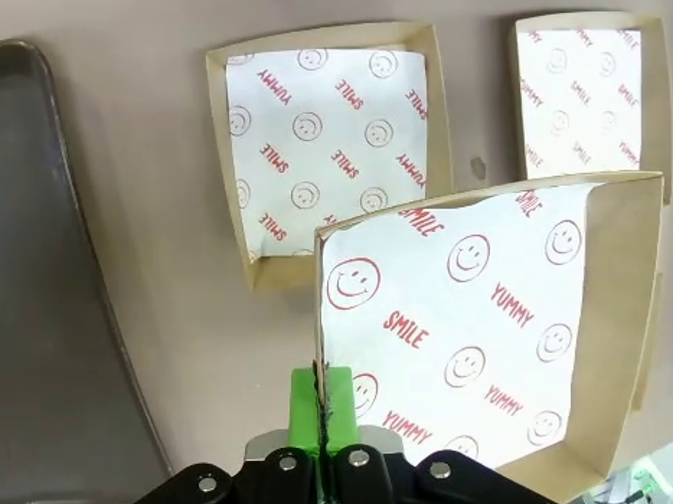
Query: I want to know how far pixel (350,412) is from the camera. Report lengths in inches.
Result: roughly 4.9 in
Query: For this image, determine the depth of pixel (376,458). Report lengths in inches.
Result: roughly 4.1 in
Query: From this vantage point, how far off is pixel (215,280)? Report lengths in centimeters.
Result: roughly 33.8 cm
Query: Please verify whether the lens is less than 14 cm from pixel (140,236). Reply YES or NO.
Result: NO
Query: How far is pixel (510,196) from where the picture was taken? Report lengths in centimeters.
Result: roughly 15.9 cm
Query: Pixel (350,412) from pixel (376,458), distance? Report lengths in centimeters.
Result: roughly 2.2 cm
